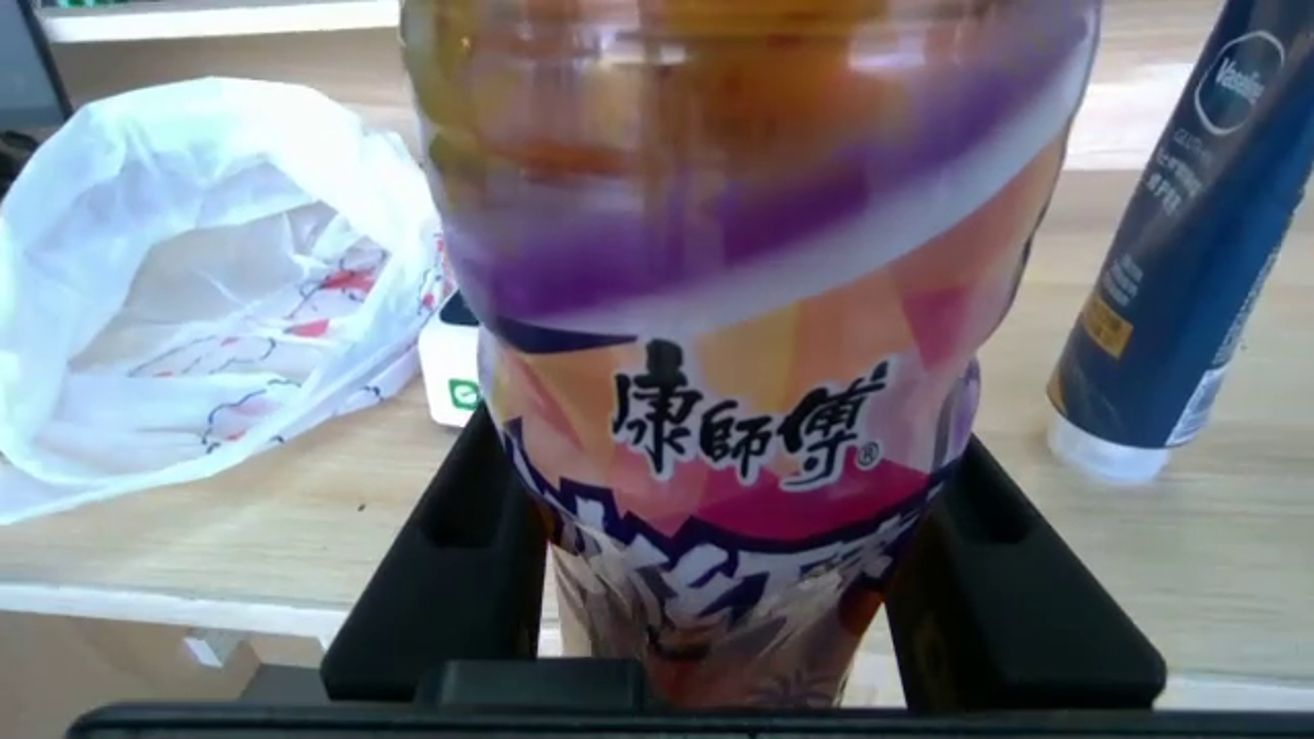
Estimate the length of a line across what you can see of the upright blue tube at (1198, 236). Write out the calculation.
Actual size ≈ 5.5 cm
Edges: (1129, 206), (1272, 269)
Size in the image = √((1272 − 1129)² + (269 − 206)²) = 156 px
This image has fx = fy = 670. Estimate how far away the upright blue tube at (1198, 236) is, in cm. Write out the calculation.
Depth = focal length × actual size / size in the image = 670 × 5.5 / 156 = 23.6 cm
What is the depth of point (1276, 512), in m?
0.286
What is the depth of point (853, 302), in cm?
6.1
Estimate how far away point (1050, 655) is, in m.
0.066
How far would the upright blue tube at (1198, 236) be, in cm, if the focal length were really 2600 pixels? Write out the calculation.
Depth = focal length × actual size / size in the image = 2600 × 5.5 / 156 = 91.7 cm
